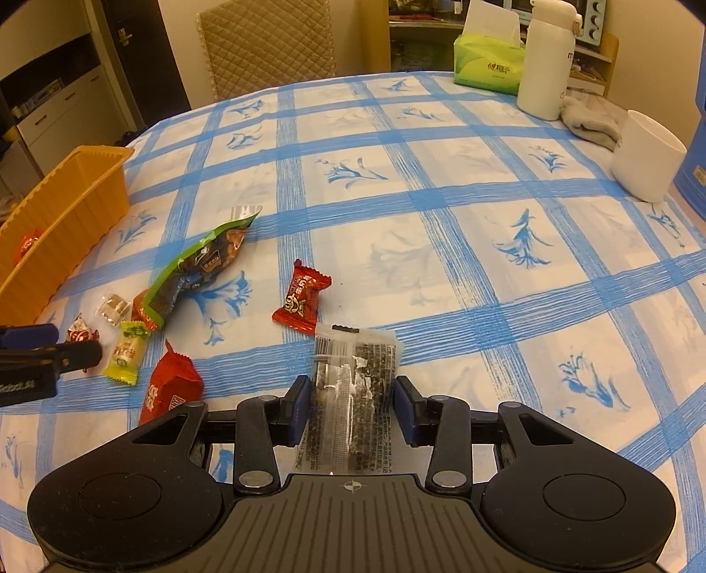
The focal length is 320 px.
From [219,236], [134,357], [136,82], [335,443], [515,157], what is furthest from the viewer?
[136,82]

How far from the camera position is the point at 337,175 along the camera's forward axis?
0.286m

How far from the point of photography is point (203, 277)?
0.704 ft

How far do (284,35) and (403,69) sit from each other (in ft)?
1.587

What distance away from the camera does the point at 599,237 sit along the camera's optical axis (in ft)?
0.734

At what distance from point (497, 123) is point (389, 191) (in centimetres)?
21.4

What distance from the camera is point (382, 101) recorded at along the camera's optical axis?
385 millimetres

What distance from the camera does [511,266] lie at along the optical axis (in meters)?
0.213

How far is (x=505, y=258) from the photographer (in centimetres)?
21.7

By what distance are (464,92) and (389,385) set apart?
0.468 m

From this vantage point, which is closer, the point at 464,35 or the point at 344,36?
the point at 464,35

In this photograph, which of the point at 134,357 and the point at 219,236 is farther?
the point at 219,236

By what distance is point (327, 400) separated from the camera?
0.134 meters

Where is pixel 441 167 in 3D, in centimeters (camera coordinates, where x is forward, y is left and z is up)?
(28.3, -8.3, 12.9)

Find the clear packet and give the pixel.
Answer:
[354,388]

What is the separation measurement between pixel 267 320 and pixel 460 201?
18.0 cm

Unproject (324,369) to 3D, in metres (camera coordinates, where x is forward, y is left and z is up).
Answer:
(0.141, 0.012, -0.028)

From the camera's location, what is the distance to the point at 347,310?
203mm
